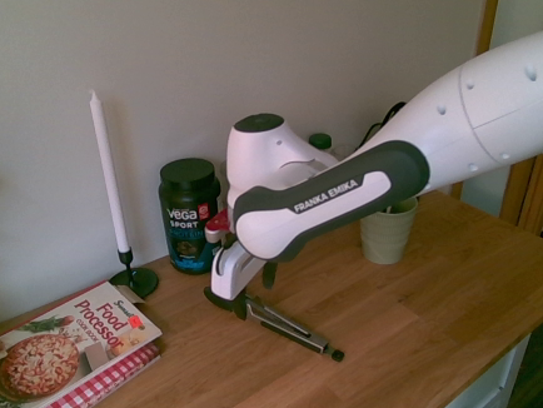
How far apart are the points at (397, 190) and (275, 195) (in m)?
0.14
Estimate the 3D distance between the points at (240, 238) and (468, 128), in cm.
28.8
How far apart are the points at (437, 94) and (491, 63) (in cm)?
5.4
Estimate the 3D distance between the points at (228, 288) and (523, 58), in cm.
48.1
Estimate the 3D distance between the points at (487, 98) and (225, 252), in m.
0.40
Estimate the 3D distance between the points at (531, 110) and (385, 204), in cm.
15.5
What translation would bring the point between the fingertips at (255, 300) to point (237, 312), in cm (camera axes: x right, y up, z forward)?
-3.0, -1.1, -4.0
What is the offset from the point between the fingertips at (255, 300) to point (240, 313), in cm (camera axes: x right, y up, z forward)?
-2.3, -1.2, -4.5
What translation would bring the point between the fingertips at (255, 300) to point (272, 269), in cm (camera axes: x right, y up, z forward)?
2.9, 5.5, -0.2
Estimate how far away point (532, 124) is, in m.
0.43
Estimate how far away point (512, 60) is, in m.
0.43
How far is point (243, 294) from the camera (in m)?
0.79
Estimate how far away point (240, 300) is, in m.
0.80
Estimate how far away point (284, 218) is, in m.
0.56
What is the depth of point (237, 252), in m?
0.72
